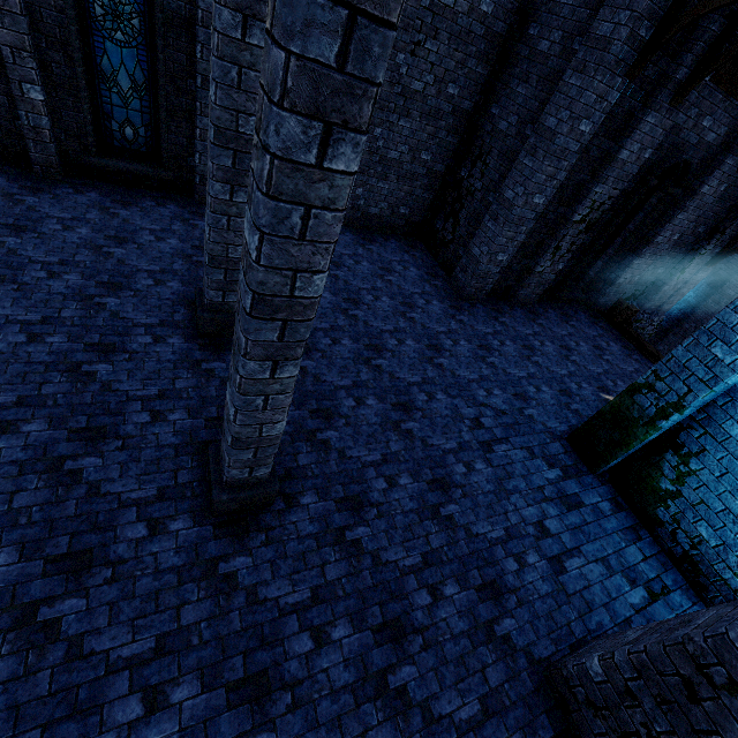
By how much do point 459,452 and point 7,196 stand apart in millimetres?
9611

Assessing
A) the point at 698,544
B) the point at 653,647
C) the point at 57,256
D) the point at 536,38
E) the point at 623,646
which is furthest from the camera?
the point at 536,38

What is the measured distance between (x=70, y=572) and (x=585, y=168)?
11411mm

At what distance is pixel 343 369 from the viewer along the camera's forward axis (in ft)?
22.1

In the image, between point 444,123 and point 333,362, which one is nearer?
point 333,362

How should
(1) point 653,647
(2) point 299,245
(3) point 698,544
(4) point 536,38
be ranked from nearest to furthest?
(2) point 299,245 < (1) point 653,647 < (3) point 698,544 < (4) point 536,38

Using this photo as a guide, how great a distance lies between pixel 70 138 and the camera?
7.61m

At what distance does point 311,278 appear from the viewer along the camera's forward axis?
7.80 ft

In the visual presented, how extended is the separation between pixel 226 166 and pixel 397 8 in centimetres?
357

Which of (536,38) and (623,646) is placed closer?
(623,646)

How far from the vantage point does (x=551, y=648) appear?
179 inches

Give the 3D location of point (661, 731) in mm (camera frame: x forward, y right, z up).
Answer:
(3260, 2582, -3204)

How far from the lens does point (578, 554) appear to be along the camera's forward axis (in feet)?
18.6

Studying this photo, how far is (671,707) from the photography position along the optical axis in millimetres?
3184

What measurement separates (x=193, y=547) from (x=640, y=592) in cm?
638

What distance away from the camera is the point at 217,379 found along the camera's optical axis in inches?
223

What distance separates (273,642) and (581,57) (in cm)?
1048

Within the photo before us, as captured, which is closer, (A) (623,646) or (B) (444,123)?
(A) (623,646)

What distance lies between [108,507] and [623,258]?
1416 cm

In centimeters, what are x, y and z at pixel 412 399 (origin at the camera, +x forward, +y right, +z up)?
(679, 80, -56)

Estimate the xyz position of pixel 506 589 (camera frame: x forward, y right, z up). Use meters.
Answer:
(4.88, 1.82, -2.92)

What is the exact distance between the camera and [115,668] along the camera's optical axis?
127 inches

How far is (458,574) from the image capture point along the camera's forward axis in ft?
15.8
